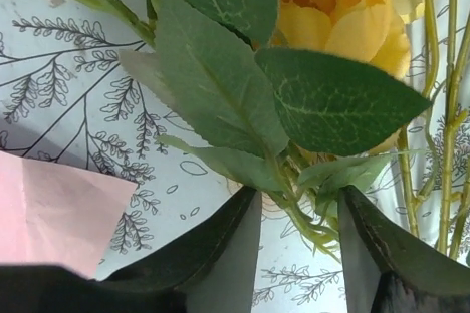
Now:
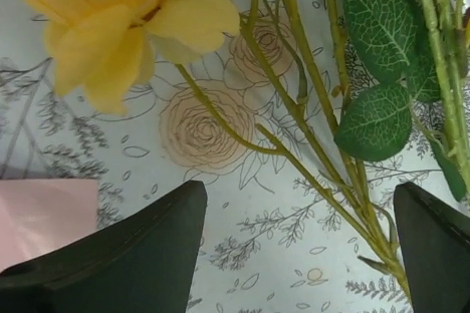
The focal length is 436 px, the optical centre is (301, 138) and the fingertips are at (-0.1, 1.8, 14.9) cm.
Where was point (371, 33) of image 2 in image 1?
out of view
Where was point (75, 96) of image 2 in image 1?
[153, 91]
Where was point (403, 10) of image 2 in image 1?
out of view
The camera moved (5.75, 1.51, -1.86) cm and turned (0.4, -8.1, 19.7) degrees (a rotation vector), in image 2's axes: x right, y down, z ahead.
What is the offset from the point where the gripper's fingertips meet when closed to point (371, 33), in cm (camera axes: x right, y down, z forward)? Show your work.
Same point in image 1: out of view, so can't triangulate
Depth by eye ≈ 15.9 cm
Right of the camera = (x - centre x) × depth / focal length = (371 - 301) × 15.9 / 436 = 2.6 cm
Down from the camera = (y - centre y) × depth / focal length = (33 - 138) × 15.9 / 436 = -3.8 cm
From the fingertips = (right, down, depth) - fingertips = (2.6, -3.8, 15.9) - (-0.1, 1.8, 14.9) = (2.7, -5.6, 1.0) cm
Would closing now pinch that exact spot? no
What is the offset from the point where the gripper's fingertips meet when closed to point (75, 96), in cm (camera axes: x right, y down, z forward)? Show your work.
Same point in image 1: (153, 91)
Lens distortion: small
With the camera's turn undone = (153, 91) rotated by (-0.4, 8.1, -19.7) degrees = (212, 136)
Shift in x = 212 - 75 = 137 px
Pixels from centre = 212 - 301 = -89 px
Depth = (focal length × move right - pixels from centre × move ahead) / shift = (436 × 5.75 - (-89) × (-1.86)) / 137 = (2507 - 165.54) / 137 = 2341.46 / 137 = 17.1 cm
Right of the camera = (x - centre x) × depth / focal length = (75 - 301) × 17.1 / 436 = -8.9 cm
Down from the camera = (y - centre y) × depth / focal length = (96 - 138) × 17.1 / 436 = -1.6 cm
From the fingertips = (right, down, depth) - fingertips = (-8.9, -1.6, 17.1) - (-0.1, 1.8, 14.9) = (-8.8, -3.4, 2.2) cm
Would closing now pinch that exact spot? no
